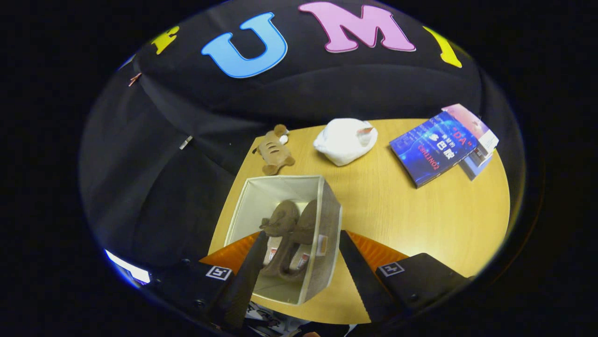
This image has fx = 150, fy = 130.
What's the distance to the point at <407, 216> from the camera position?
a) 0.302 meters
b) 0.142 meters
a) 0.302 meters
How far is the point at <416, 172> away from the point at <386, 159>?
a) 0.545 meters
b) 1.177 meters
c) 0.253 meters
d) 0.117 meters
d) 0.117 meters
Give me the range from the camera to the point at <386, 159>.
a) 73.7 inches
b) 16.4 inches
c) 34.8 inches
b) 16.4 inches
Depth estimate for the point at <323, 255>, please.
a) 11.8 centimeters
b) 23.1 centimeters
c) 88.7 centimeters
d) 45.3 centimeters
b) 23.1 centimeters
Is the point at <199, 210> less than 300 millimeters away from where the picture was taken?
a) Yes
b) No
b) No
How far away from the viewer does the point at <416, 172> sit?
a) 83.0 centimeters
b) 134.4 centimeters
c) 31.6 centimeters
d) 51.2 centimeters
c) 31.6 centimeters
